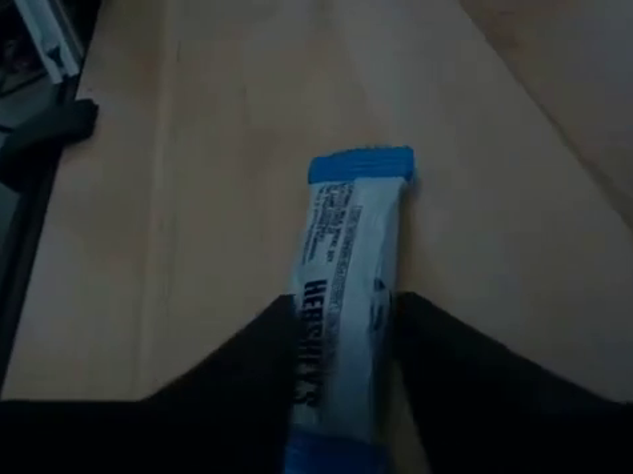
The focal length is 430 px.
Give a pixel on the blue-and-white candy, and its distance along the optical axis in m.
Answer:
(349,290), 0.108 m

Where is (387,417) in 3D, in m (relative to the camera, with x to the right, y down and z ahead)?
(0.017, 0.043, 0.104)

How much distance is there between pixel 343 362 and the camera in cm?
10.1

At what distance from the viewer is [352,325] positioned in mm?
104

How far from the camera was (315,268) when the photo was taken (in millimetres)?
114

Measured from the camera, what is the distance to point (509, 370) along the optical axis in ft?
0.218

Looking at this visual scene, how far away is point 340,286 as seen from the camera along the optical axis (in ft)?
0.359

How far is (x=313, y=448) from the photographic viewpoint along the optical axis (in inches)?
3.76

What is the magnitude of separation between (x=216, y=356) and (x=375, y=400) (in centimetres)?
4.5

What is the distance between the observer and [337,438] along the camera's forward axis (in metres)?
0.096

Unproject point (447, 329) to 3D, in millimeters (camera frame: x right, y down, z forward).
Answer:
(25, 18, 83)

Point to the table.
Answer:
(520,225)

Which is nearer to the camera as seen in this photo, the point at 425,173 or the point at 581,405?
the point at 581,405

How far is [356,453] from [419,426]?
1.5cm

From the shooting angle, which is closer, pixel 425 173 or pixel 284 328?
pixel 284 328

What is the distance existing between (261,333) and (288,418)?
0.063ft

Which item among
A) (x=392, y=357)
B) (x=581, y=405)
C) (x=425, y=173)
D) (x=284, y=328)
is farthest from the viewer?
(x=425, y=173)

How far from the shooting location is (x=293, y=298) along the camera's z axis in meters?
0.101

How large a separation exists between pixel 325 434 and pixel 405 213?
6.7 cm
